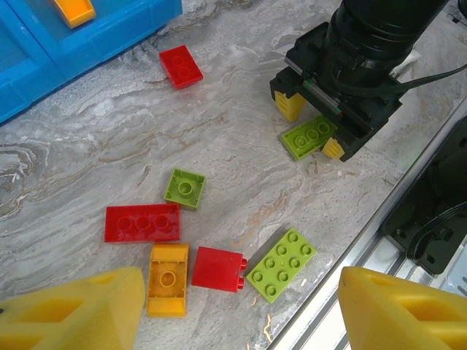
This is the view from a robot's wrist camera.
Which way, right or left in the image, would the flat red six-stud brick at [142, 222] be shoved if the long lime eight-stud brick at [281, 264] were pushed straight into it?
left
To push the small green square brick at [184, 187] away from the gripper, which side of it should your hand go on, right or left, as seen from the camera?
right
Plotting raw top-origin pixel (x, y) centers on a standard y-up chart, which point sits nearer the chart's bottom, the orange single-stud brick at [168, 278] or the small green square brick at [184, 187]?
the small green square brick
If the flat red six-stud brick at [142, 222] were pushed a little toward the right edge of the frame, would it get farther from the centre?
no
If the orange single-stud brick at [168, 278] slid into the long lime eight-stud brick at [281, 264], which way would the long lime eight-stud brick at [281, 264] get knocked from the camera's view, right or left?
right
